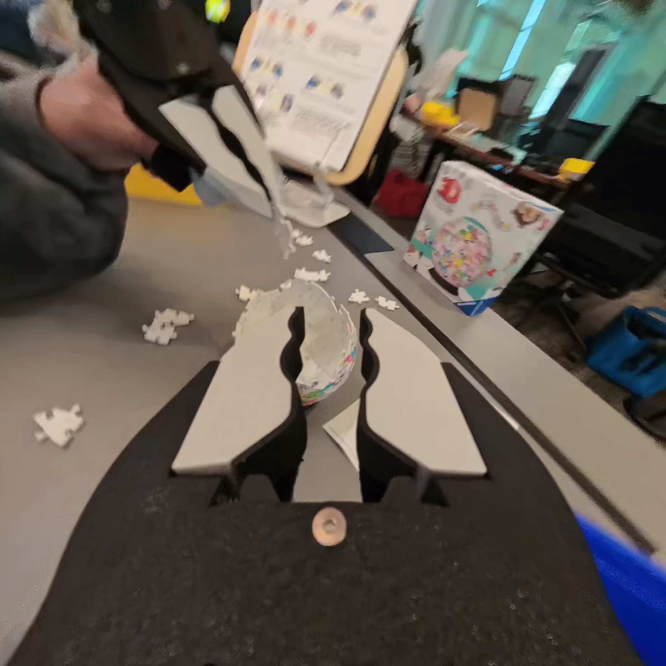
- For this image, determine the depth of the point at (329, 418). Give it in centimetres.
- About 31.1 cm.
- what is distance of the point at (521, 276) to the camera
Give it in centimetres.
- About 206.3 cm.
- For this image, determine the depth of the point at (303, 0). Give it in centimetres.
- About 50.9 cm.
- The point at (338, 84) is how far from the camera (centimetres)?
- About 50.5 cm.
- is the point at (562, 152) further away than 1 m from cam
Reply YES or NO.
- YES.
